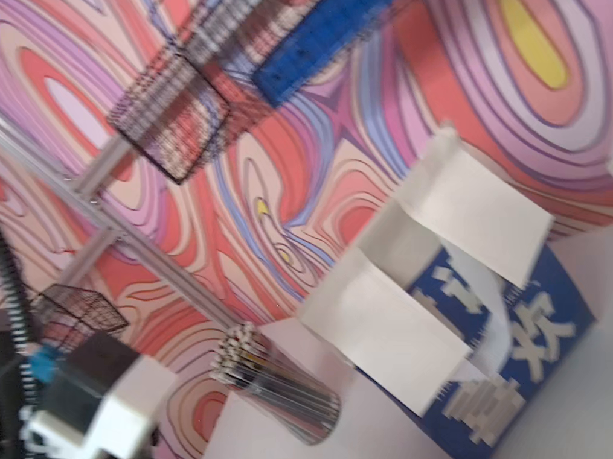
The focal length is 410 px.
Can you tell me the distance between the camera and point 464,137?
0.515m

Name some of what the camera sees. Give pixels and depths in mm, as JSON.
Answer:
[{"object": "blue stapler", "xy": [343, 8], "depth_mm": 312}]

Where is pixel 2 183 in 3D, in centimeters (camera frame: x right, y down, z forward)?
(-53.4, -7.2, 73.5)

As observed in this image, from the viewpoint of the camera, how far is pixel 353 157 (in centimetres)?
58.7

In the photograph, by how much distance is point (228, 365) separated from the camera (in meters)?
0.512

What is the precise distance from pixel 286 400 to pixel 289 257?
282 millimetres

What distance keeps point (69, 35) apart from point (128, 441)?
607 mm

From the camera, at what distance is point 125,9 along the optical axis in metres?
0.553

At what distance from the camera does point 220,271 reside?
0.860 meters

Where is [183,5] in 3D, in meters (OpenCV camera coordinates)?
(-0.149, -0.250, 0.523)

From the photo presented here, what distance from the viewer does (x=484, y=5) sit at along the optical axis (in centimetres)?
42.6

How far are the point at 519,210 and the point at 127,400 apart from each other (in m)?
0.328

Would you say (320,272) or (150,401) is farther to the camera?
(320,272)

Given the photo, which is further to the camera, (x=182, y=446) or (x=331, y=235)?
(x=182, y=446)

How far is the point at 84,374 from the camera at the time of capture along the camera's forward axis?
0.561 ft

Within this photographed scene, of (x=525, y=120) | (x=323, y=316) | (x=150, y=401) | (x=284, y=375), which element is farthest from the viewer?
(x=284, y=375)

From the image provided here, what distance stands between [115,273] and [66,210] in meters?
0.142

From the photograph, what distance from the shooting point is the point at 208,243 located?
81.3 cm
